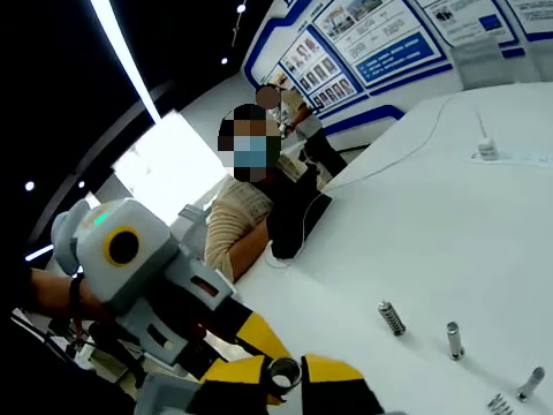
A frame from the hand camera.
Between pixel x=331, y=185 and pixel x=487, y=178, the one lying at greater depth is pixel x=331, y=185.
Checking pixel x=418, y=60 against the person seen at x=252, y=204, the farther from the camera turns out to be pixel x=418, y=60.
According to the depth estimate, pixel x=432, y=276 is 0.260 m from the camera.
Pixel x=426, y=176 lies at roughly 0.450 m from the camera.
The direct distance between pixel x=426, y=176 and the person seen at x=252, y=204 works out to 0.476 m.
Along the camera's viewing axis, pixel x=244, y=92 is 4.696 m out.
